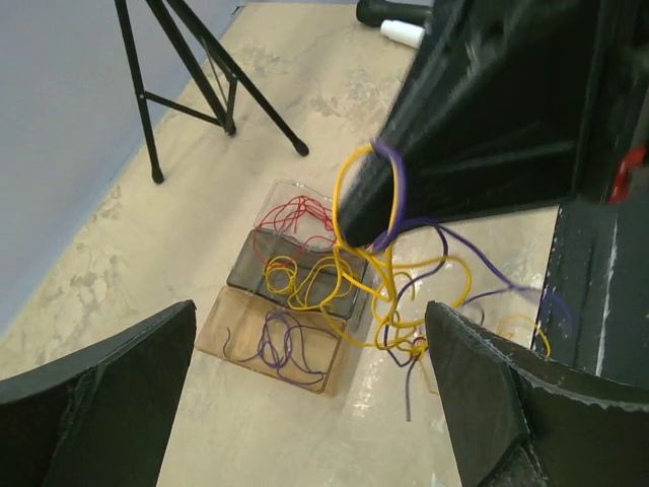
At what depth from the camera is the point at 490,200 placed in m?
0.140

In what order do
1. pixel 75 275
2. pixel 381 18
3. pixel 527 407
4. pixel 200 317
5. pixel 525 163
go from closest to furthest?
pixel 527 407 < pixel 525 163 < pixel 200 317 < pixel 75 275 < pixel 381 18

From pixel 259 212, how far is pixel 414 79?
495 mm

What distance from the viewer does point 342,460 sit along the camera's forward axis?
0.418 m

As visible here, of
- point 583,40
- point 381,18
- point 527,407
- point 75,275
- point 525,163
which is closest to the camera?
point 527,407

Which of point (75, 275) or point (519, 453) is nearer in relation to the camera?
point (519, 453)

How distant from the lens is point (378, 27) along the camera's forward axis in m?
0.749

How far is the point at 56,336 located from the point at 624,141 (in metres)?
0.692

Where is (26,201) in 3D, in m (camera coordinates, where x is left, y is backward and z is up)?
(0.480, -0.616, 0.072)

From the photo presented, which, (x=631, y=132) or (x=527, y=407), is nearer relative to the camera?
(x=527, y=407)

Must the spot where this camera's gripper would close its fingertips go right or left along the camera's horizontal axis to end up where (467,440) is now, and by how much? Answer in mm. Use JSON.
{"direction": "right", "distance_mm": 45}

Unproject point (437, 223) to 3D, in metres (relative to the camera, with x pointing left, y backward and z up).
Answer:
(-0.039, -0.146, 0.008)

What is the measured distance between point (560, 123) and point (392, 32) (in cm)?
68.1

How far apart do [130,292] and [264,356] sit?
244mm

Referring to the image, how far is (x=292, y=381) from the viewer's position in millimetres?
467

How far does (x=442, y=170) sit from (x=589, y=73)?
46 millimetres

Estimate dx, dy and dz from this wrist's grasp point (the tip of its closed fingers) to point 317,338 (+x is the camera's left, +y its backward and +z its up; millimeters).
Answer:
(8, -337, -88)

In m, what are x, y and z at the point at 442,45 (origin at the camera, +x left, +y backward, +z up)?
(-0.033, -0.115, 0.059)

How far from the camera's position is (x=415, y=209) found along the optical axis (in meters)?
0.141

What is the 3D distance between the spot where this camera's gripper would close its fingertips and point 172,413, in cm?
5.6

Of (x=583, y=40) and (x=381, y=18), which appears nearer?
(x=583, y=40)

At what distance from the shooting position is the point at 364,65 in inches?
27.87

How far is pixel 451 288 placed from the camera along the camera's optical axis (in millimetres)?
480

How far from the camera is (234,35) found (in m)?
0.850

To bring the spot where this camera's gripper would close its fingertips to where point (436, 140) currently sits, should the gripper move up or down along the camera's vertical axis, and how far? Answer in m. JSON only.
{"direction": "up", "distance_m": 0.057}

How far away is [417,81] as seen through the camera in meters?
0.124

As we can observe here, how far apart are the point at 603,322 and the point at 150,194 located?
2.210 feet
